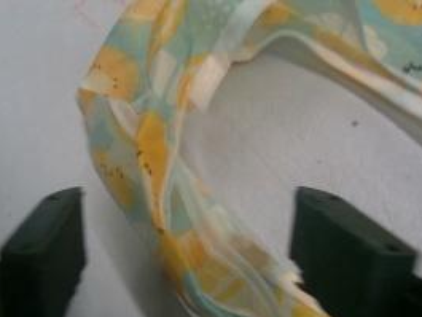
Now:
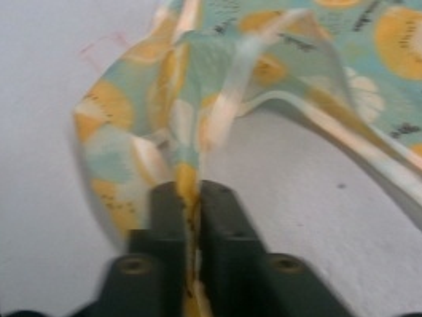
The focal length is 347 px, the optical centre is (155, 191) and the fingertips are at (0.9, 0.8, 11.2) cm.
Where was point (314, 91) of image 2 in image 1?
[321, 32]
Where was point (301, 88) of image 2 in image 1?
[309, 29]
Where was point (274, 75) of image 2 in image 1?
[279, 18]
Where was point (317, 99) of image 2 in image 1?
[325, 39]
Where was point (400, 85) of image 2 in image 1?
[399, 30]
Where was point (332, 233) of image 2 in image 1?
[351, 167]
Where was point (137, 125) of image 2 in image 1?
[142, 82]
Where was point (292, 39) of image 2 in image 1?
out of view
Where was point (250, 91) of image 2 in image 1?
[256, 36]
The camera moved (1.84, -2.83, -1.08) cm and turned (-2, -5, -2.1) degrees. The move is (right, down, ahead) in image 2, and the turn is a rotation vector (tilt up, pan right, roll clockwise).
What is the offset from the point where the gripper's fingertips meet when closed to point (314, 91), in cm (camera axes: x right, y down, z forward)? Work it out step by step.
Match in image 1: (321, 32)
Lens distortion: small
Without the rotation = (321, 32) rotated by (2, 5, 2.1) degrees = (370, 16)
Disparity in y = 16 − 91 = -75 px
Pixels from centre = 16 − 191 = -175 px
Depth = (focal length × move down − pixels from centre × move ahead) / disparity = (347 × (-2.83) − (-175) × (-1.08)) / (-75) = (-982.01 − 189) / (-75) = -1171.01 / (-75) = 15.6 cm
Right of the camera = (x − centre x) × depth / focal length = (314 − 155) × 15.6 / 347 = 7.1 cm
Down from the camera = (y − centre y) × depth / focal length = (91 − 191) × 15.6 / 347 = -4.5 cm
From the fingertips = (right, down, depth) − fingertips = (7.1, -4.5, 15.6) − (0.9, 0.8, 11.2) = (6.2, -5.3, 4.4) cm
Between the fingers? no
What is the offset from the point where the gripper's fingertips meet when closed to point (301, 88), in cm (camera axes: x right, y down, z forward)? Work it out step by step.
Match in image 1: (309, 29)
Lens distortion: small
Without the rotation = (309, 29) rotated by (2, 5, 2.1) degrees = (356, 13)
Disparity in y = 13 − 88 = -75 px
Pixels from centre = 13 − 191 = -178 px
Depth = (focal length × move down − pixels from centre × move ahead) / disparity = (347 × (-2.83) − (-178) × (-1.08)) / (-75) = (-982.01 − 192.24) / (-75) = -1174.25 / (-75) = 15.7 cm
Right of the camera = (x − centre x) × depth / focal length = (301 − 155) × 15.7 / 347 = 6.6 cm
Down from the camera = (y − centre y) × depth / focal length = (88 − 191) × 15.7 / 347 = -4.7 cm
From the fingertips = (right, down, depth) − fingertips = (6.6, -4.7, 15.7) − (0.9, 0.8, 11.2) = (5.7, -5.5, 4.5) cm
Between the fingers? no
